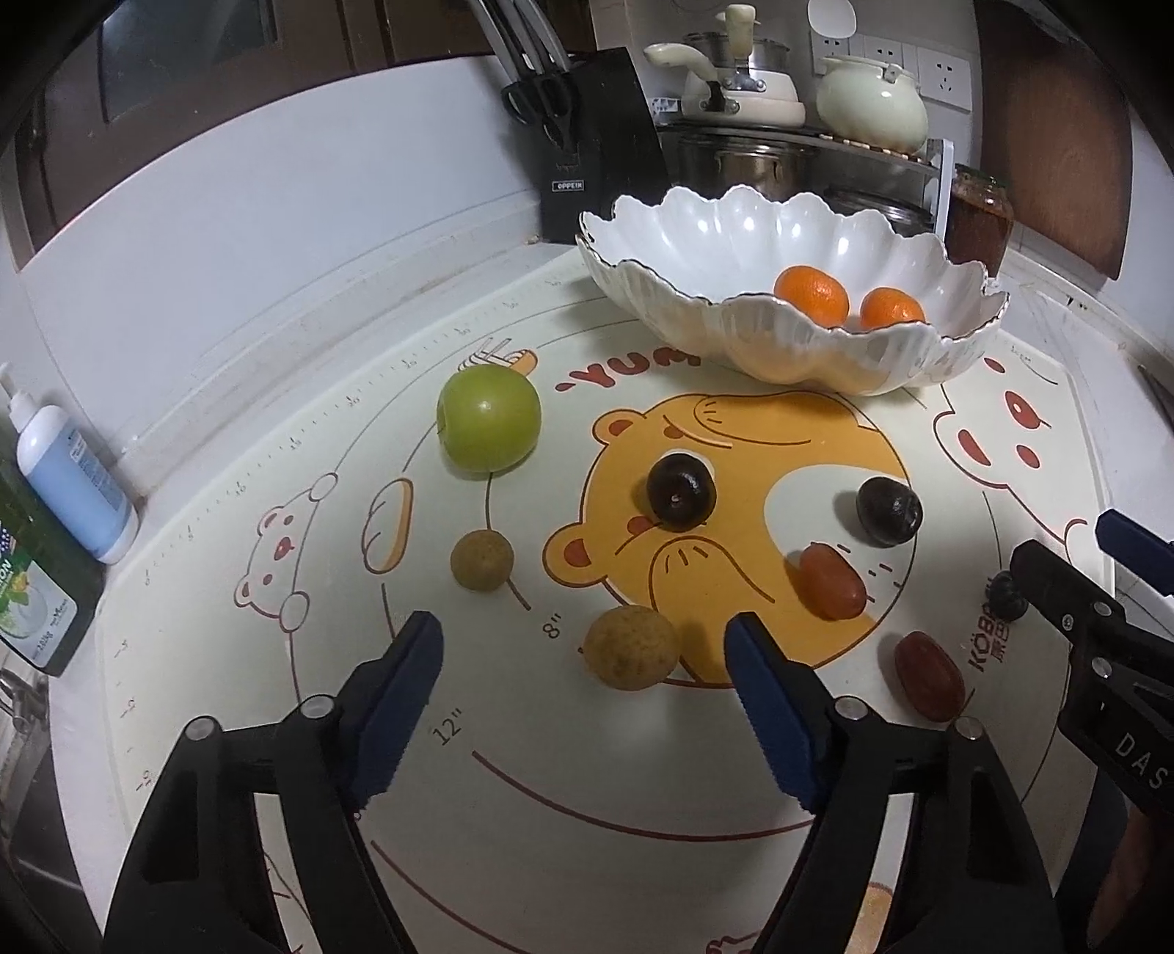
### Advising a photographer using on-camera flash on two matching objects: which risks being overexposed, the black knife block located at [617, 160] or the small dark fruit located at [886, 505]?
the small dark fruit

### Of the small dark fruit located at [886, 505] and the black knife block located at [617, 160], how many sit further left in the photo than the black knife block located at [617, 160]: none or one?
none

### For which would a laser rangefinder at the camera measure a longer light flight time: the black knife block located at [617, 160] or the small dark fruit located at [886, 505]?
the black knife block

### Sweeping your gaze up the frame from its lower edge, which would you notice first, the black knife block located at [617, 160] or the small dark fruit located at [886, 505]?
the small dark fruit

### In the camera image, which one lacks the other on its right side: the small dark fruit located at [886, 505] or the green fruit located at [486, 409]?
the small dark fruit

